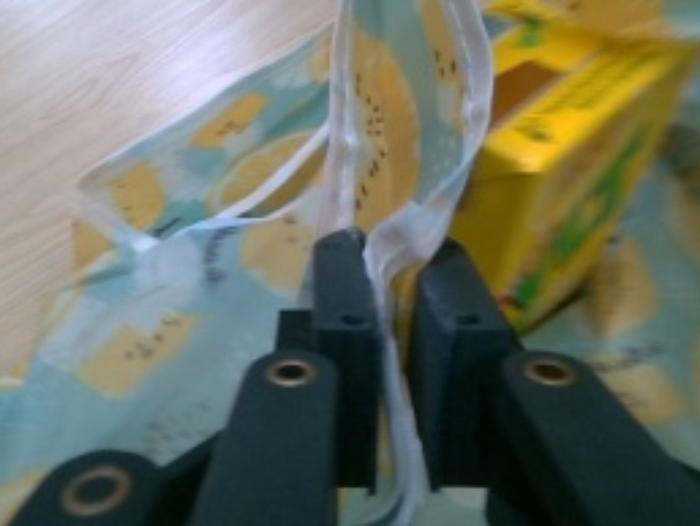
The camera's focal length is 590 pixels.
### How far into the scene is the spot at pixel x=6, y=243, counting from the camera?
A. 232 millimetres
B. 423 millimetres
A

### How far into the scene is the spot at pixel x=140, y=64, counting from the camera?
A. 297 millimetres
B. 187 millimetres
A

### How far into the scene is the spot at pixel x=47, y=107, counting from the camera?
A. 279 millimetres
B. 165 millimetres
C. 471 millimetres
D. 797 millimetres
A

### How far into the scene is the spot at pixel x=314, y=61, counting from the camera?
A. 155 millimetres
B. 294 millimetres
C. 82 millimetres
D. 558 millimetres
B

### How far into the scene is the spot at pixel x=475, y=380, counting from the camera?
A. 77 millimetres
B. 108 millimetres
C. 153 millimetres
A

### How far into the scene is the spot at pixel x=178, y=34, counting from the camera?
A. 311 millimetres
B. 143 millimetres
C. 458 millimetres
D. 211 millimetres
A

